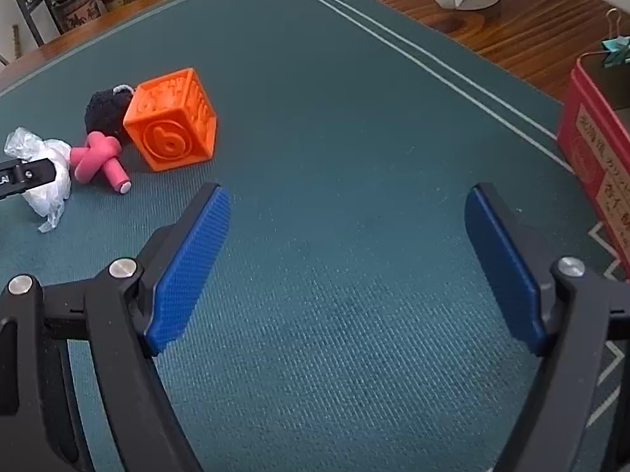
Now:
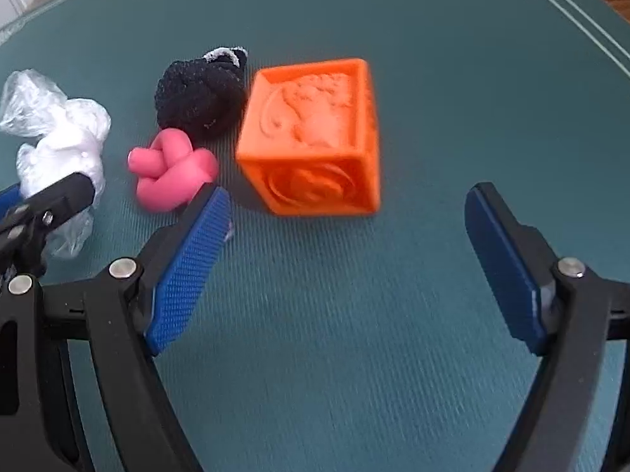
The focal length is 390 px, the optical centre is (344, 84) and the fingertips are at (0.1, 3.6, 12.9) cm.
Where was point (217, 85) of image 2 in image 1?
[120, 103]
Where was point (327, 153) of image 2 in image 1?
[165, 111]
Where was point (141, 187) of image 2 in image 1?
[77, 170]
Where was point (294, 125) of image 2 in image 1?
[153, 104]
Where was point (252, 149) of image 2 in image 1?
[130, 118]
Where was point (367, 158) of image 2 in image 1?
[190, 114]
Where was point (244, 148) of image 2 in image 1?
[126, 119]
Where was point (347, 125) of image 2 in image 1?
[178, 98]
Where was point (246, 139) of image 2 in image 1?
[128, 116]
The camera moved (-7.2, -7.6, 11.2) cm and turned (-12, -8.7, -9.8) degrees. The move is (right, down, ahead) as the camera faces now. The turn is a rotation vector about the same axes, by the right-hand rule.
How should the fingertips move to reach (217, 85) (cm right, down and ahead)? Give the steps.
Same point in image 1: (120, 103)
Lens distortion: noticeable, but triangulation still works here
Corrected for the turn = (120, 103) rotated by (12, 8.7, 9.8) degrees = (196, -9)
Disparity in y = -9 − 85 = -94 px
Pixels from centre = -9 − 84 = -93 px
Depth = (focal length × move down − pixels from centre × move ahead) / disparity = (390 × (-7.6) − (-93) × 11.2) / (-94) = (-2964 − (-1041.6)) / (-94) = -1922.4 / (-94) = 20.5 cm
Right of the camera ≈ -6.9 cm
Down from the camera ≈ 0.0 cm
From the fingertips = (right, down, depth) − fingertips = (-6.9, 0.0, 20.5) − (0.1, 3.6, 12.9) = (-7.0, -3.6, 7.6) cm
Between the fingers? no
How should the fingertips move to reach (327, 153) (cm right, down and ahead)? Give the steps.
Same point in image 1: (165, 111)
Lens distortion: noticeable, but triangulation still works here
Corrected for the turn = (165, 111) rotated by (12, 8.7, 9.8) degrees = (235, 5)
Disparity in y = 5 − 153 = -148 px
Pixels from centre = 5 − 84 = -79 px
Depth = (focal length × move down − pixels from centre × move ahead) / disparity = (390 × (-7.6) − (-79) × 11.2) / (-148) = (-2964 − (-884.8)) / (-148) = -2079.2 / (-148) = 14.0 cm
Right of the camera = (x − centre x) × depth / focal length = (327 − 344) × 14.0 / 390 = -0.6 cm
Down from the camera = (y − centre y) × depth / focal length = (153 − 84) × 14.0 / 390 = 2.5 cm
From the fingertips = (right, down, depth) − fingertips = (-0.6, 2.5, 14.0) − (0.1, 3.6, 12.9) = (-0.7, -1.1, 1.1) cm
Between the fingers? maybe
